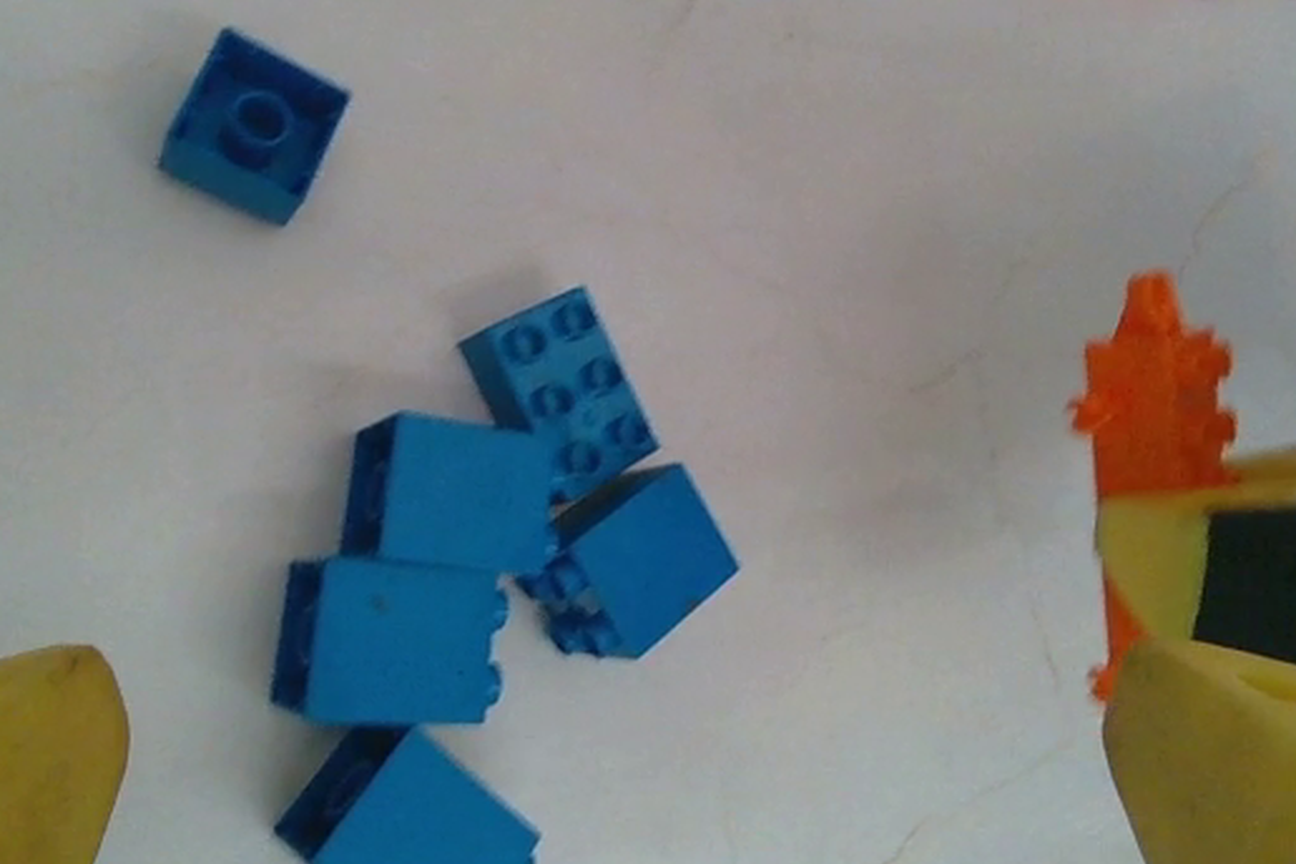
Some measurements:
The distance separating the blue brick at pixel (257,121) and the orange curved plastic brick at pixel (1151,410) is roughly 22.2 cm.
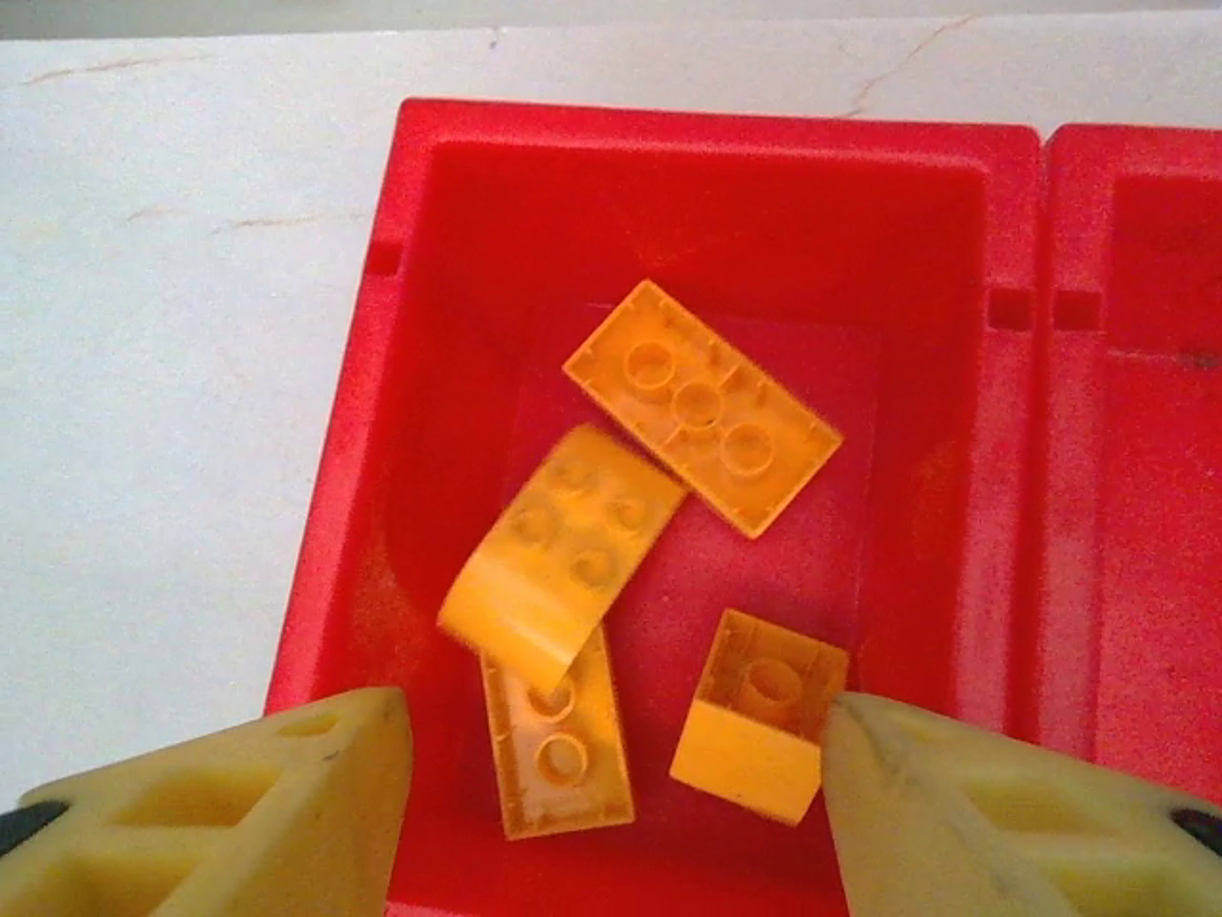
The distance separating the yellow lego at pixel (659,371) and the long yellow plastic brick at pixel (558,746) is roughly 9.1 cm.
